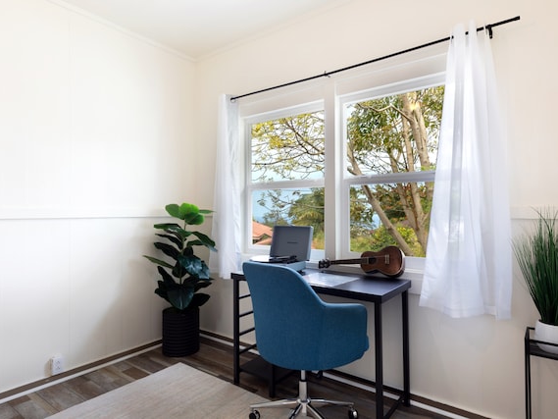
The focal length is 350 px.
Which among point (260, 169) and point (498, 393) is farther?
point (260, 169)

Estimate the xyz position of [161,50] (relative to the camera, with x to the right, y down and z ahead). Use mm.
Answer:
(-1085, -1464, 3199)

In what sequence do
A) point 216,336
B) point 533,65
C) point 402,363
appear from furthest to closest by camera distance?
1. point 216,336
2. point 402,363
3. point 533,65

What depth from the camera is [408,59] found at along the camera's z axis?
220 cm

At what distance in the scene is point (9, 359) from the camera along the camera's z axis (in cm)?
226

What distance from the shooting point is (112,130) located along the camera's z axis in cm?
284

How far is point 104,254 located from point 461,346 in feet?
8.56

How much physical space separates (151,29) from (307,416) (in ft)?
10.2

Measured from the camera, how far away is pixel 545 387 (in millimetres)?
1802

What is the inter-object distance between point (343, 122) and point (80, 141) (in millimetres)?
1993

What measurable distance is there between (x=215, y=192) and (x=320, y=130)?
1.06 metres

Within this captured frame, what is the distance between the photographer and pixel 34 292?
239 centimetres

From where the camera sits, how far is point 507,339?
74.2 inches

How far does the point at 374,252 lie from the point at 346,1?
1774 mm

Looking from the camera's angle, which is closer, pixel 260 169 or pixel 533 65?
pixel 533 65

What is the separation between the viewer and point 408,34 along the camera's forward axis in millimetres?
2214

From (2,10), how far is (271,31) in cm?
185

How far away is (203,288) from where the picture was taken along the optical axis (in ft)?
10.5

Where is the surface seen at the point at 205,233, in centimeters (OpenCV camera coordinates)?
(-73, 23, 345)

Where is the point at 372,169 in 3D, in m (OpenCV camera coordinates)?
(0.66, -0.29, 2.47)

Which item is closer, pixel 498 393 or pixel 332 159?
pixel 498 393

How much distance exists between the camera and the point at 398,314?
2228 mm

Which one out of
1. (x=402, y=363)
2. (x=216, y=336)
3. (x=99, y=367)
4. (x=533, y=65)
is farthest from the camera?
(x=216, y=336)
